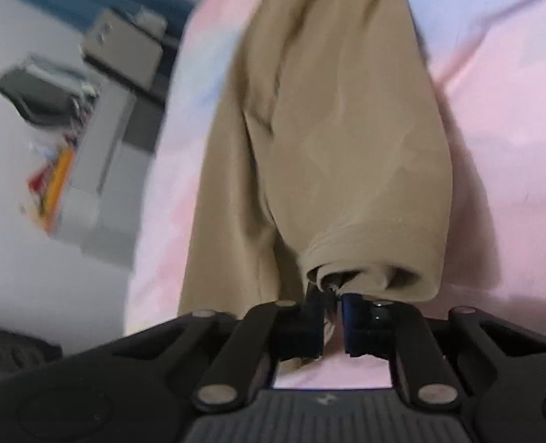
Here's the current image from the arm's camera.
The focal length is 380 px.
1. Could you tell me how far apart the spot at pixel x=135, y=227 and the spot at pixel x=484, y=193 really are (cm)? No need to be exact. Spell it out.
one hundred thirty-one centimetres
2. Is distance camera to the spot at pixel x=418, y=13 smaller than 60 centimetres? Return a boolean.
true
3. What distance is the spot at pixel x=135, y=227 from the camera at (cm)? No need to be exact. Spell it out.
one hundred thirty-two centimetres
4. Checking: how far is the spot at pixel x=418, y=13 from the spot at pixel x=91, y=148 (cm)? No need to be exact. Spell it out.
one hundred thirty-four centimetres
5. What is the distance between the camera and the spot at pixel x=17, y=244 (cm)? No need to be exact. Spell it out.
one hundred thirty-six centimetres
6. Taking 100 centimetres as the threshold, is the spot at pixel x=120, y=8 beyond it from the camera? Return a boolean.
true
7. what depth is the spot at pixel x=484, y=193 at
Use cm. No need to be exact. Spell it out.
sixteen centimetres
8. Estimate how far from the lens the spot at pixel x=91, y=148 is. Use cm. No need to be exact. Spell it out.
one hundred twenty-nine centimetres
